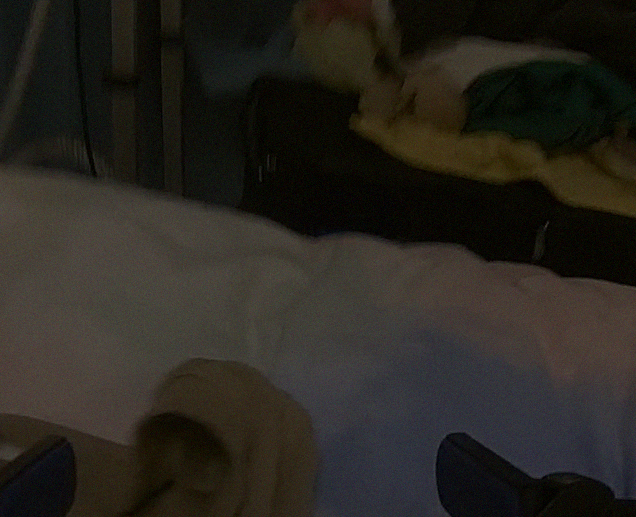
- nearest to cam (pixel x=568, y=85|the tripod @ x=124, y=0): tripod @ x=124, y=0
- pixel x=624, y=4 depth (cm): 90.1
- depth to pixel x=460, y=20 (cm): 92.3
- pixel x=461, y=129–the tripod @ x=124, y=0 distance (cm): 48.9
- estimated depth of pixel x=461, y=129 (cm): 93.6
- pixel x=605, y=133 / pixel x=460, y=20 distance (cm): 26.4
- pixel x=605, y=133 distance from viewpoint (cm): 90.2
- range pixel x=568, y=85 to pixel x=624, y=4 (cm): 18.9
